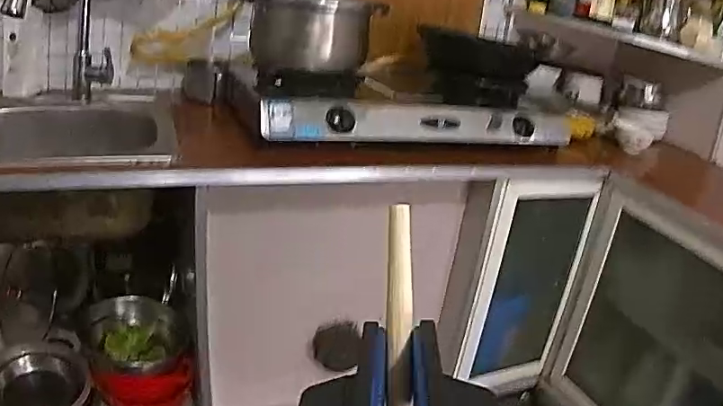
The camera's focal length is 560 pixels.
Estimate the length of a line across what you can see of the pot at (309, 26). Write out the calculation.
True size ≈ 23.1 cm
Opposite edges: (252, 26), (368, 28)
Apparent size = √((368 − 252)² + (28 − 26)²) = 116 px
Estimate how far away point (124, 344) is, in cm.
105.2
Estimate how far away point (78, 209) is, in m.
0.842
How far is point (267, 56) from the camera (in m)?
1.047
